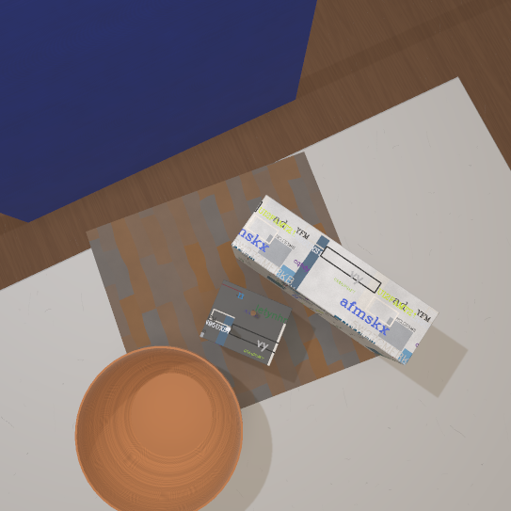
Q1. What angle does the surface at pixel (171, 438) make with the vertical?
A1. 90°

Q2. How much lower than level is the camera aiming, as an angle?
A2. 84°

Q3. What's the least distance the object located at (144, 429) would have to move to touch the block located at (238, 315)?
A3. 0.018m

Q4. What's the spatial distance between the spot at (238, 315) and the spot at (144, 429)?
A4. 0.192m

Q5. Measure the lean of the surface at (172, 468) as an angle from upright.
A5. 45°

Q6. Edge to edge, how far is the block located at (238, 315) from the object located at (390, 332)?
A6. 0.014m

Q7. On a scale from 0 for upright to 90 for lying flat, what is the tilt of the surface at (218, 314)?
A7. 90°

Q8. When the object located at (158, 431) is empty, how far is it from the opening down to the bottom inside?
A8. 0.074m

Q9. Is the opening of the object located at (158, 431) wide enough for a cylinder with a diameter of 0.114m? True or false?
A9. true

